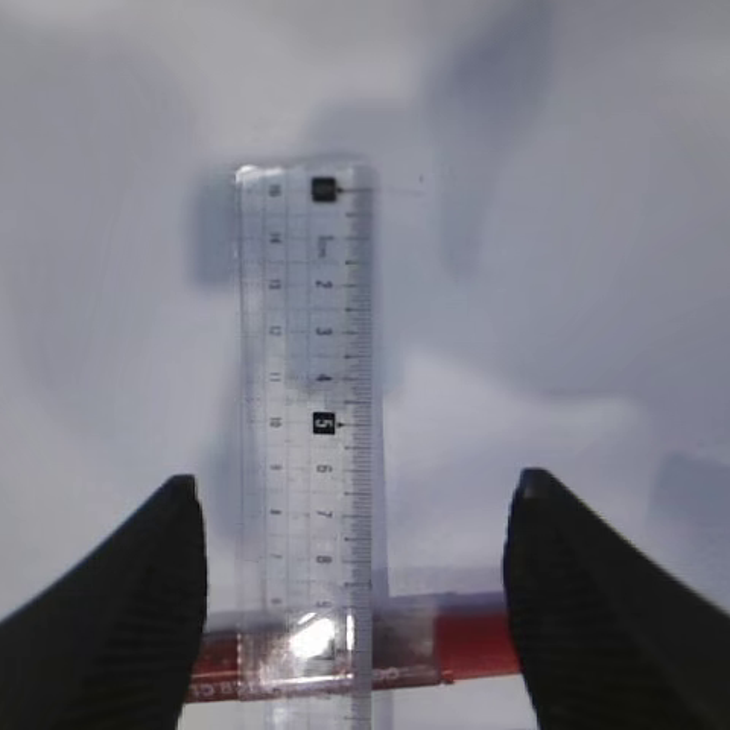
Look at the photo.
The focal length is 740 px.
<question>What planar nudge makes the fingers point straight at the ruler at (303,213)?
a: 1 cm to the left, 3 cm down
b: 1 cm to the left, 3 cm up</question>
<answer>b</answer>
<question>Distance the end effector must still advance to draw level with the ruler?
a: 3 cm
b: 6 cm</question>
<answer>b</answer>
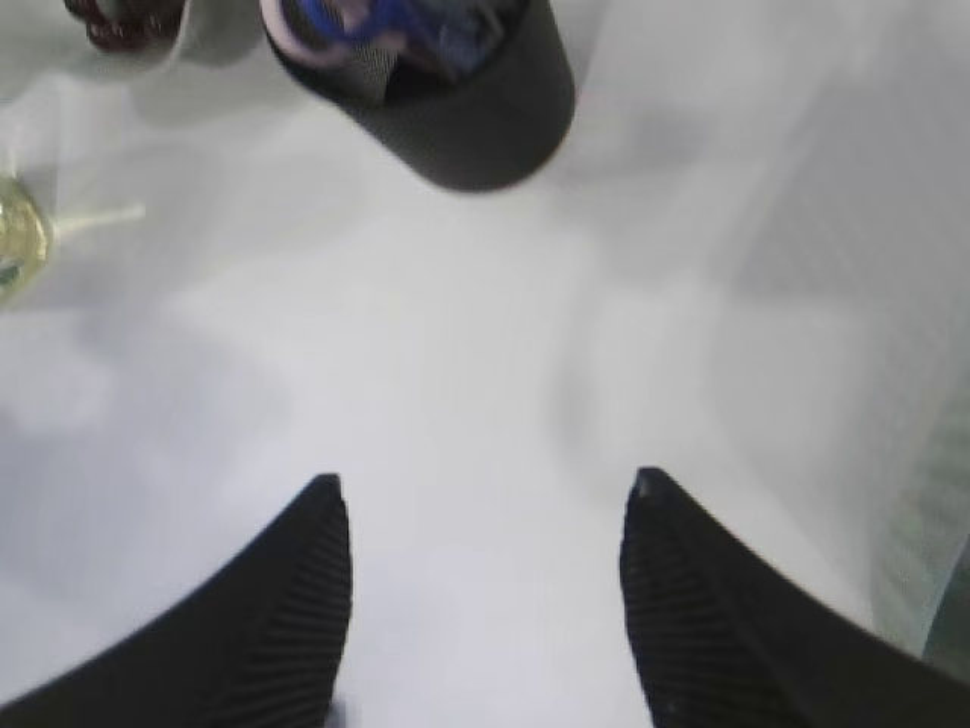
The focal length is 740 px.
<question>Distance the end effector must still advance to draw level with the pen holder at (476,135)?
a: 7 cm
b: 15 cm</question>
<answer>b</answer>
